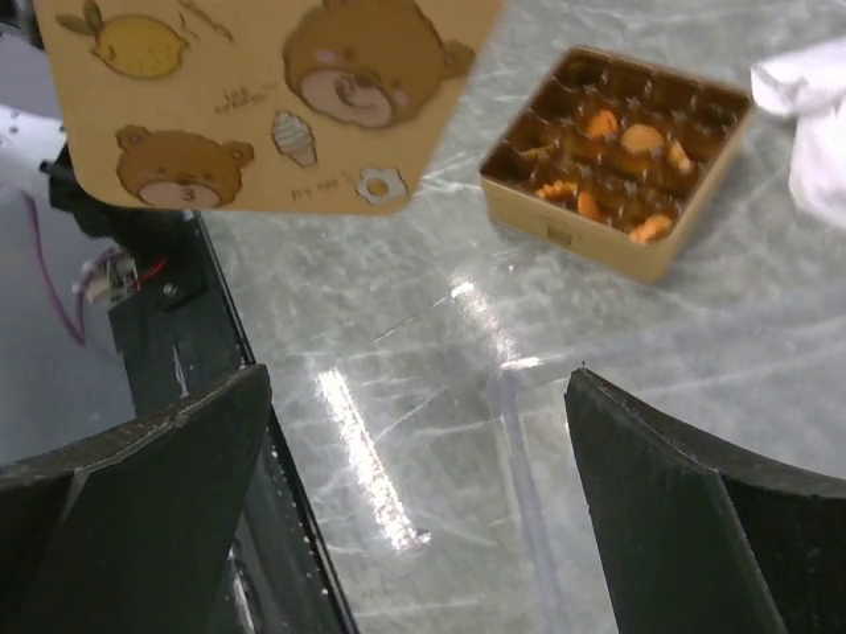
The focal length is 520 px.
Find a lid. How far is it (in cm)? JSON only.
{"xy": [304, 106], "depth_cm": 24.5}
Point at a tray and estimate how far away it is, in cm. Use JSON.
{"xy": [721, 370], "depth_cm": 39.7}
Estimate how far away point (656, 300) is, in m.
0.44
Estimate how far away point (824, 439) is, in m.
0.36
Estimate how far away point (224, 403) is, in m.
0.12
